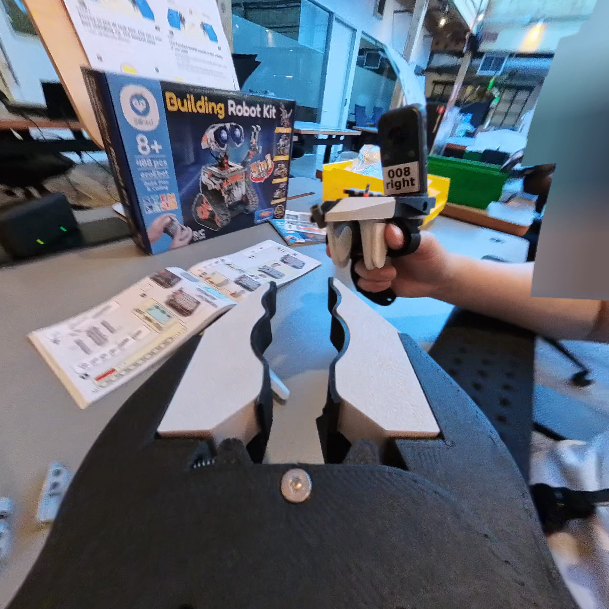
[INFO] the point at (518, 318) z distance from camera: 31.1 centimeters
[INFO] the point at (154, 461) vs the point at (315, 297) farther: the point at (315, 297)
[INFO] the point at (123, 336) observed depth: 27.5 centimeters
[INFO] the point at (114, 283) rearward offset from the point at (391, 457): 28.8 centimeters
